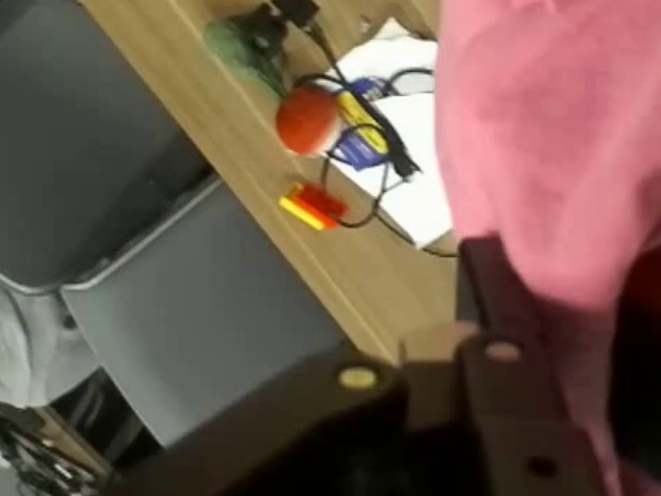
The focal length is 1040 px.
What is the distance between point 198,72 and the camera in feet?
4.346

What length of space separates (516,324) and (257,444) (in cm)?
4.6

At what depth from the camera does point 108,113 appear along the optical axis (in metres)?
1.682

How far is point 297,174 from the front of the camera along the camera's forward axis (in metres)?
1.380

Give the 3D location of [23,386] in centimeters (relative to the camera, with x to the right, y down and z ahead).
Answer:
(-46.2, 20.7, 158.5)

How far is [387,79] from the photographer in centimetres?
113.1

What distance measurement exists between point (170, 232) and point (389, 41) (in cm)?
61.7

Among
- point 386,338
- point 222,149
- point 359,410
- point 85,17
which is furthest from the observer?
point 85,17

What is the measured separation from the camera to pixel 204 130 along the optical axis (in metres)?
1.422

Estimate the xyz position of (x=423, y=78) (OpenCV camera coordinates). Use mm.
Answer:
(99, -181, 1093)

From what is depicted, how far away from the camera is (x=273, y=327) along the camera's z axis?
66.42 inches

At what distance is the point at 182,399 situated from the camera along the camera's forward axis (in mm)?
1648

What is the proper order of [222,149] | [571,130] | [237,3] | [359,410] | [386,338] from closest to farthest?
[359,410]
[571,130]
[237,3]
[222,149]
[386,338]

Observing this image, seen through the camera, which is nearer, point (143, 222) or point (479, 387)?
point (479, 387)

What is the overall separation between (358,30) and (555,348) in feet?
3.260

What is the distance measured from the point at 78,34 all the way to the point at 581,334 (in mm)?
1704

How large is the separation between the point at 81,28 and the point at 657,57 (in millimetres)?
1705

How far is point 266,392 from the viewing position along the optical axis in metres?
0.119

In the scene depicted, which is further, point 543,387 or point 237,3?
point 237,3

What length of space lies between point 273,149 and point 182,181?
0.346 meters

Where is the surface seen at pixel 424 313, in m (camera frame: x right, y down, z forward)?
(0.133, 0.091, 1.479)

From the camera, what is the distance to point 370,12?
107.8 cm

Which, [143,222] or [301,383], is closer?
[301,383]
